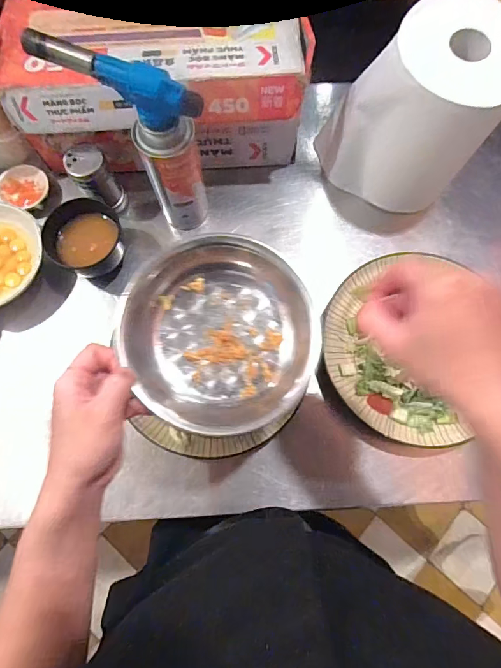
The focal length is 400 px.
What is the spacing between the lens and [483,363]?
25.3 cm

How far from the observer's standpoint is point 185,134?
0.422 meters

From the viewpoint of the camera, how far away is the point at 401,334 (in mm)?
277

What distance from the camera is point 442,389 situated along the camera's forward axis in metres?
0.271

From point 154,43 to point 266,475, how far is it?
1.751 feet

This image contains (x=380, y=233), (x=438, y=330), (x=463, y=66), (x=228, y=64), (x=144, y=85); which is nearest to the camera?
(x=438, y=330)

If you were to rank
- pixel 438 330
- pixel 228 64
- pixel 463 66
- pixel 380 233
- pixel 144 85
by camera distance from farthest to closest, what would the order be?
pixel 380 233 → pixel 228 64 → pixel 463 66 → pixel 144 85 → pixel 438 330

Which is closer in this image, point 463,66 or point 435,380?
point 435,380

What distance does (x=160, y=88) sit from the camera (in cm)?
36.2

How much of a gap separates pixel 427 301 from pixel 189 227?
391 millimetres

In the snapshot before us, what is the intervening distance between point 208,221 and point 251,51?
0.208 m

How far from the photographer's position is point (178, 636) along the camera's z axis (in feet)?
0.887

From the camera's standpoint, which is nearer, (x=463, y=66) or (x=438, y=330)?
(x=438, y=330)

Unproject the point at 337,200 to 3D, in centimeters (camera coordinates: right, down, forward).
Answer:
(12.8, -19.6, 58.4)

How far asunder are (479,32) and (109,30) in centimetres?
41.4

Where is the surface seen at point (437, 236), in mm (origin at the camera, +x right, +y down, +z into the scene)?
(268, -140, 571)

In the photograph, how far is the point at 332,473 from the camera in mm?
498

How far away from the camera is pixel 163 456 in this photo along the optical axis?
0.492 meters

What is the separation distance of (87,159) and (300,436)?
435 millimetres

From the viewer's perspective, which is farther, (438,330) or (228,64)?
(228,64)

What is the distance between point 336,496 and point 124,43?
0.602 m

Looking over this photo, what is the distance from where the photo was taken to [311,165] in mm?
592

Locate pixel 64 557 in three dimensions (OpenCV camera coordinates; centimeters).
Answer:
(-14.0, 16.7, 29.8)
